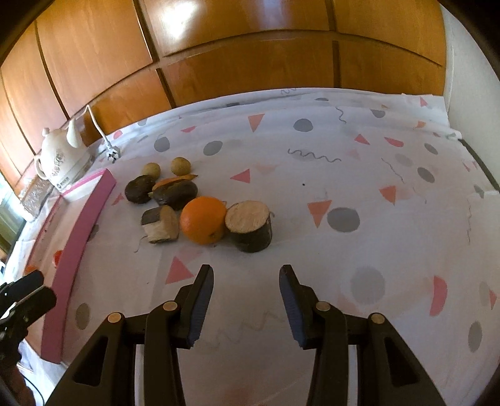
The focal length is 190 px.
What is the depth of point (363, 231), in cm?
14.3
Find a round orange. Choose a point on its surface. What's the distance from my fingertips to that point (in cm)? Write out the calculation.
Where the fingertips would meet: pixel (247, 270), depth ≈ 12.9 cm
Round orange: pixel (202, 217), depth ≈ 14.6 cm
Forward = object depth − fingertip depth = 14.6 − 12.9 = 1.7 cm
Right of the fingertips ≈ -3.5 cm
Down from the fingertips ≈ -3.6 cm
Total distance = √(forward² + right² + down²) = √(1.7² + (-3.5)² + (-3.6)²) = 5.3 cm
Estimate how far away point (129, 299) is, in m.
0.138
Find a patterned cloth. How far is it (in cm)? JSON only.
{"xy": [384, 217], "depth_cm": 14.6}
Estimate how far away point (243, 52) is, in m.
0.289
